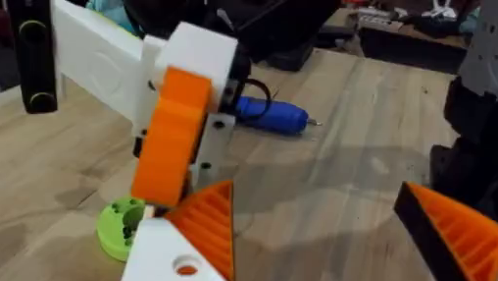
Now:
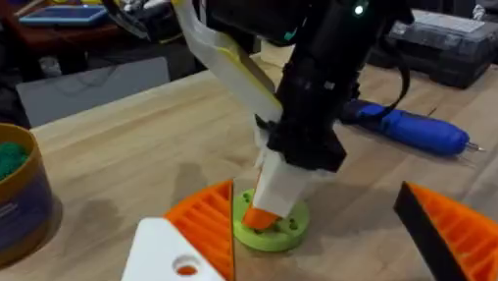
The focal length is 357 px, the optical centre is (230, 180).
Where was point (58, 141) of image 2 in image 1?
out of view
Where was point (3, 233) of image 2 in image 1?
out of view
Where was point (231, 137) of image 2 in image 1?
[83, 147]
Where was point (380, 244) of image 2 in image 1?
[252, 228]
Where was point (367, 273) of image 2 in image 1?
[245, 260]
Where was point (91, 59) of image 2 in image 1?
out of view
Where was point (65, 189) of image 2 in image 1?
out of view
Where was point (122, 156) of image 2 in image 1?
out of view
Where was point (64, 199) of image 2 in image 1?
out of view
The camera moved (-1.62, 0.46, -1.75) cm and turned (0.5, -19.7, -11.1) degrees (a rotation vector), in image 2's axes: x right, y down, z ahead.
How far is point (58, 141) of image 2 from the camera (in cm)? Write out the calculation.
Match in image 1: out of view, so can't triangulate
Depth ≈ 54.9 cm
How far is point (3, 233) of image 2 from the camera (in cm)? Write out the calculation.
Match in image 1: out of view, so can't triangulate
Depth ≈ 33.2 cm
